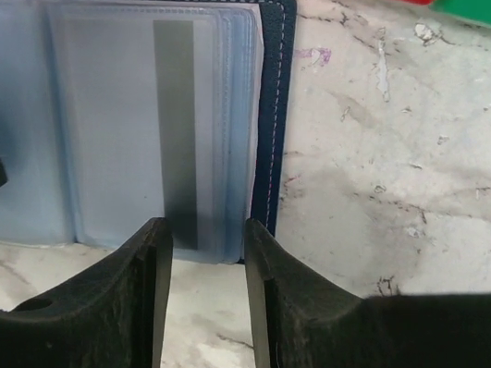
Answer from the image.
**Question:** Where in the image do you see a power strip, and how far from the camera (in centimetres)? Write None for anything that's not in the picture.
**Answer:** None

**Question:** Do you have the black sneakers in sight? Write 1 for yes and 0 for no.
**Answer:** 0

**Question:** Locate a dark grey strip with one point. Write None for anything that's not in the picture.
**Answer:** 176,118

